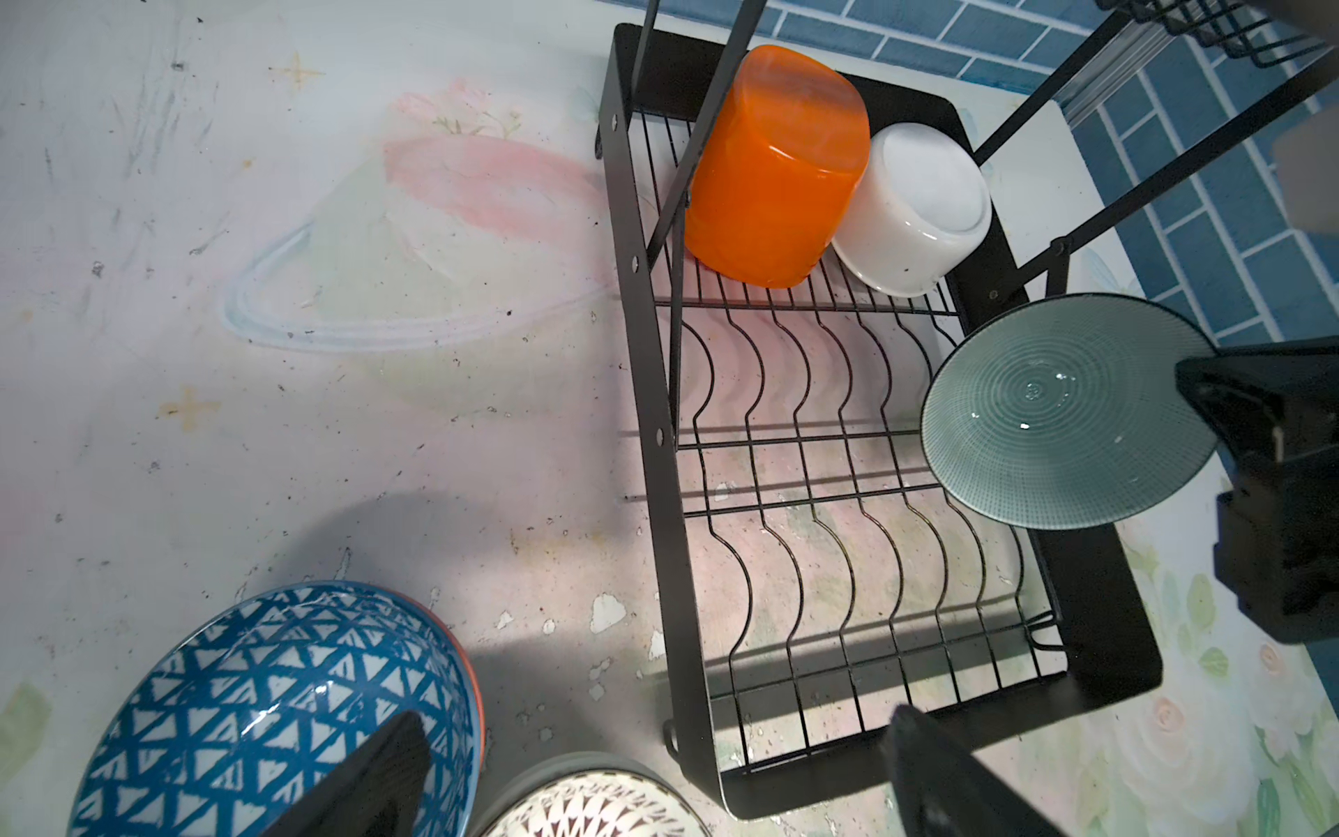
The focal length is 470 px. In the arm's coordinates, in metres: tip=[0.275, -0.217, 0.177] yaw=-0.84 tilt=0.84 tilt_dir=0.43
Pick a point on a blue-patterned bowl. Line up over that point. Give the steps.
Blue-patterned bowl: pixel (286, 681)
Spot straight below the gripper: (557, 655)
Offset right in the picture ≈ -0.112 m
Offset up in the picture ≈ -0.004 m
Picture right, in the arm's axes = (cos(yaw), sin(yaw)) = (cos(-0.84), sin(-0.84)) = (0.667, -0.745)
Picture up, in the arm's axes = (-sin(yaw), cos(yaw)) = (0.745, 0.667)
Move = offset right × picture right + offset up × picture up = -0.112 × (0.667, -0.745) + (-0.004) × (0.745, 0.667) = (-0.078, 0.081) m
New position = tip + move = (0.275, -0.217) + (-0.078, 0.081) = (0.197, -0.136) m
Distance to move = √((-0.078)² + 0.081²) = 0.112 m
Lined up before moving (within 0.02 m)? 0.112 ≥ 0.02, so no
